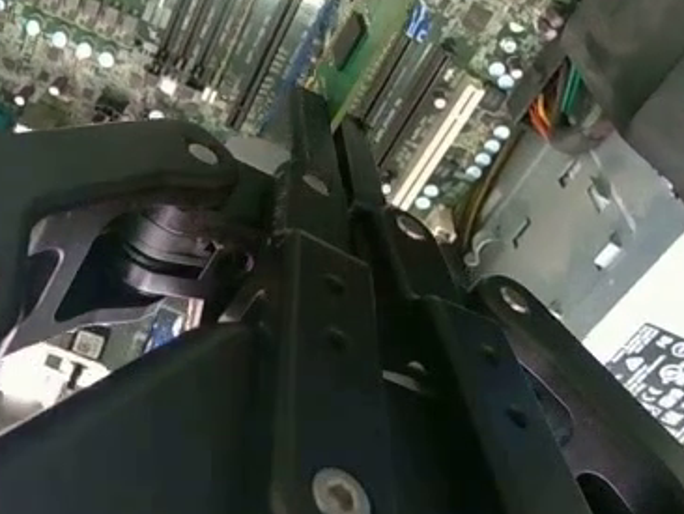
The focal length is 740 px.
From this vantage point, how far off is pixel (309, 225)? Approx. 0.112 m.
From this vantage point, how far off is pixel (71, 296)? Approx. 0.104 m.
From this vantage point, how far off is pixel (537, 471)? Approx. 0.084 m.
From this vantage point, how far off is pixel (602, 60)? Approx. 0.300 m.
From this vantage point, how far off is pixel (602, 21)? Approx. 0.307 m.
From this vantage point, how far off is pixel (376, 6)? Approx. 0.170 m.
